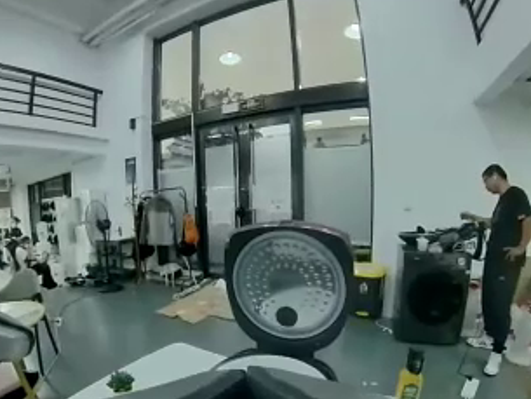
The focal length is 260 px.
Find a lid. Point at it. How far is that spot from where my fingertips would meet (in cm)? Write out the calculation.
Where the fingertips would meet: pixel (230, 360), depth ~ 10.7 cm
Lid: pixel (291, 284), depth ~ 52.0 cm
Ahead = object depth - fingertip depth = 52.0 - 10.7 = 41.3 cm
Right of the fingertips ~ 9.6 cm
Down from the fingertips ~ 4.3 cm
Distance = sqrt(ahead**2 + right**2 + down**2) = sqrt(41.3**2 + 9.6**2 + 4.3**2) = 42.6 cm
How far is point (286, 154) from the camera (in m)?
3.44
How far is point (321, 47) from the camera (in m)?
2.99
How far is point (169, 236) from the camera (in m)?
3.96
